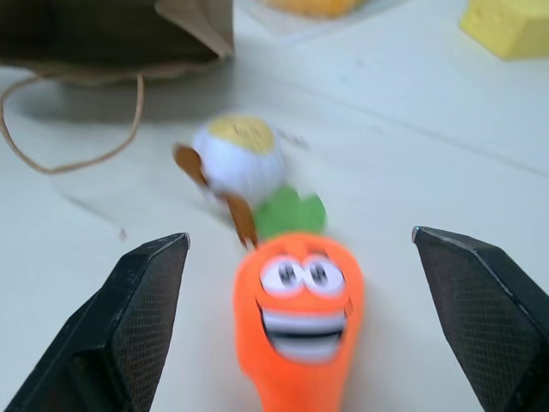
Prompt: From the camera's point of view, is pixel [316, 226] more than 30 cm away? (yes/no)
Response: No

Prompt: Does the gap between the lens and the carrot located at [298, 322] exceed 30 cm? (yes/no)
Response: No

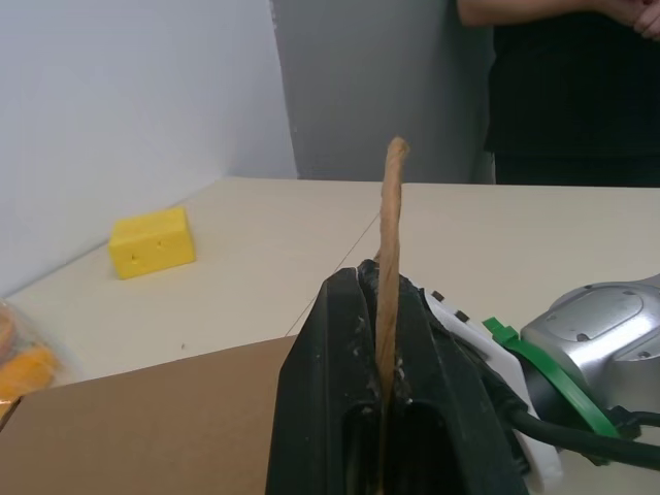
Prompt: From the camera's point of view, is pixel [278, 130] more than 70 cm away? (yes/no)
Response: Yes

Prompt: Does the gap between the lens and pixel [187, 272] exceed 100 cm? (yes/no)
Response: No

